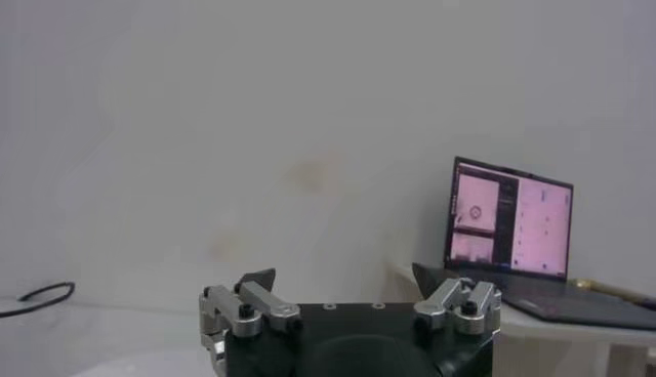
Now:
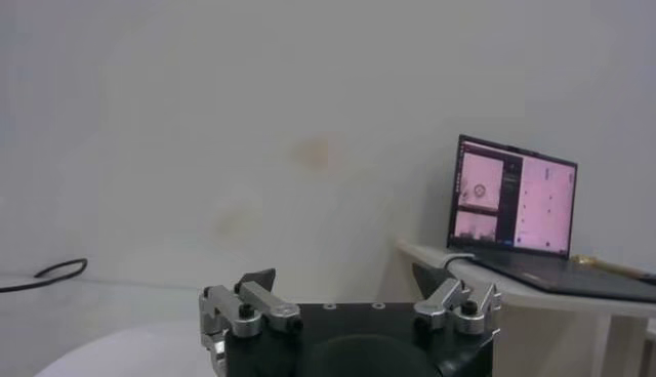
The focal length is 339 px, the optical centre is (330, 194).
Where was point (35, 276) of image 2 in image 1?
[19, 299]
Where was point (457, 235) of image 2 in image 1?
[453, 257]
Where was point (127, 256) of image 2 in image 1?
[117, 279]
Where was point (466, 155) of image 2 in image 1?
[462, 176]
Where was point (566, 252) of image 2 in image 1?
[563, 275]
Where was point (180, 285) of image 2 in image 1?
[171, 308]
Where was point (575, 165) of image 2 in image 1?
[571, 187]
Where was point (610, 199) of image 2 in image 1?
[607, 220]
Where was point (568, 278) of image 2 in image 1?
[566, 304]
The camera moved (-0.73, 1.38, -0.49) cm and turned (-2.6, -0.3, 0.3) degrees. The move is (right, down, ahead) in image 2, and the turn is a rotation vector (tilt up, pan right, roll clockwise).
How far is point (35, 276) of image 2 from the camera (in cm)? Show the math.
Match in image 1: (19, 299)
Lens distortion: small
Without the rotation = (19, 299) rotated by (2.6, 0.3, -0.3) degrees = (27, 283)
Shift in x = 27 - 35 = -8 px, too small to triangulate
Depth ≈ 61.8 cm
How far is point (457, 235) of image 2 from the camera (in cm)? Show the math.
Match in image 1: (453, 257)
Lens distortion: small
Without the rotation = (453, 257) rotated by (2.6, 0.3, -0.3) degrees = (454, 241)
Shift in y = 241 - 235 = 6 px, too small to triangulate
Depth ≈ 74.0 cm
